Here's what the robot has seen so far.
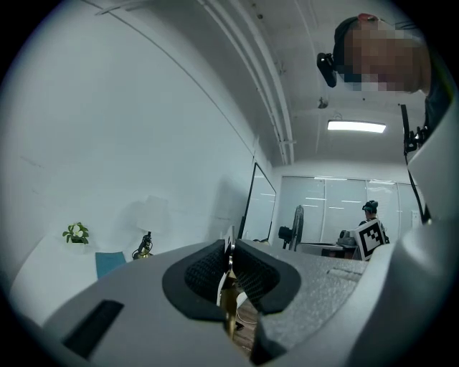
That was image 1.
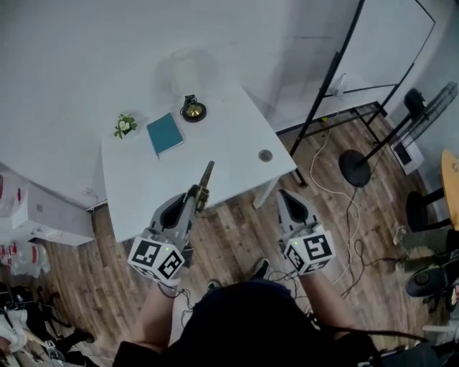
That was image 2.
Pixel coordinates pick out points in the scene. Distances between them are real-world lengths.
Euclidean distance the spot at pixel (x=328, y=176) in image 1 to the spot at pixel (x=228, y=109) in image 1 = 9.2 feet
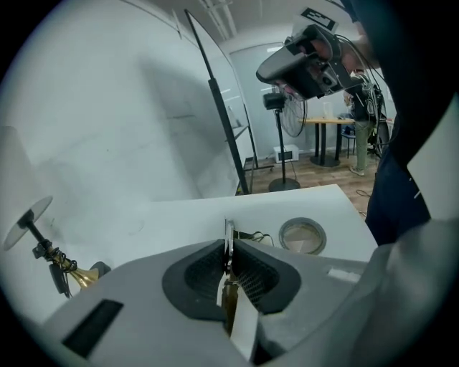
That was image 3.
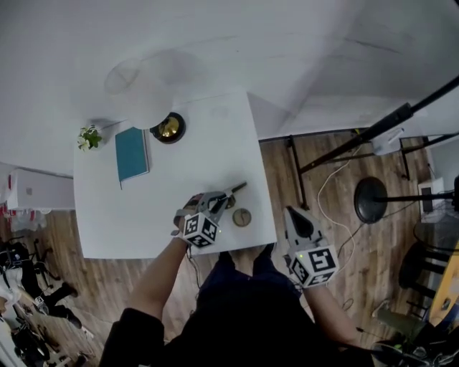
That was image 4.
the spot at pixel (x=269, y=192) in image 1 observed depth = 5.6 feet
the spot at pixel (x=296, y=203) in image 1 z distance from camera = 8.1 feet
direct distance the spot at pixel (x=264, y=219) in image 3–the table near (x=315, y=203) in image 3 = 0.4 feet
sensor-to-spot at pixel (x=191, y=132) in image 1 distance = 2.7 feet
